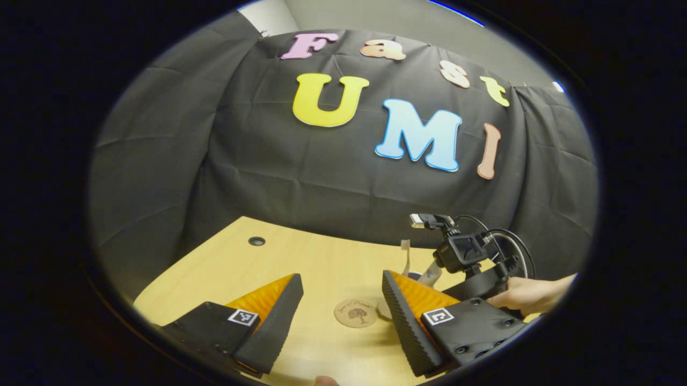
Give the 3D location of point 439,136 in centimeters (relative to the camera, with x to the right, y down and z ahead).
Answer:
(45.6, -31.8, 67.0)

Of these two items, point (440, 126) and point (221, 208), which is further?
point (221, 208)

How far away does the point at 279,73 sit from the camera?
0.668 metres

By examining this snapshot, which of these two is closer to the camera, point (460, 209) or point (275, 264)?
point (275, 264)

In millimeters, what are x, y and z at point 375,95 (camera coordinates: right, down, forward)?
(161, -559, 693)

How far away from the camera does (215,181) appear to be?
2.404 ft

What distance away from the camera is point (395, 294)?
9.7cm

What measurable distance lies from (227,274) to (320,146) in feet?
2.174

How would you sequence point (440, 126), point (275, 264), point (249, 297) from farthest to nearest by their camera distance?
point (440, 126) → point (275, 264) → point (249, 297)

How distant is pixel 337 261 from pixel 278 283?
1.395 feet

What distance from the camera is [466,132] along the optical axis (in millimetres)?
647

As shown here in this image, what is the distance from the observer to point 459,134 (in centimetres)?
65.4

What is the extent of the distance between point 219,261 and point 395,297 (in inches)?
18.27

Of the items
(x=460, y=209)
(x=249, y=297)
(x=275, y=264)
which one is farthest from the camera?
(x=460, y=209)

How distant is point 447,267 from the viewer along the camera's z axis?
0.175 meters

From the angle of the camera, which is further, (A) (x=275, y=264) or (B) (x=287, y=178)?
(B) (x=287, y=178)

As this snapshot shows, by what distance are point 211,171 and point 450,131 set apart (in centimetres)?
128.0

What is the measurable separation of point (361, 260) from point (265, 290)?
0.480m

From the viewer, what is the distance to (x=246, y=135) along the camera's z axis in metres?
0.710

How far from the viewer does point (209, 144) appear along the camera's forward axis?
2.322 ft

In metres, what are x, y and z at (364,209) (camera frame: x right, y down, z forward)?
(0.093, 0.072, 0.757)

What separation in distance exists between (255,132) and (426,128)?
832 millimetres

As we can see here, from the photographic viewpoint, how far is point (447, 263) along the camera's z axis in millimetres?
178
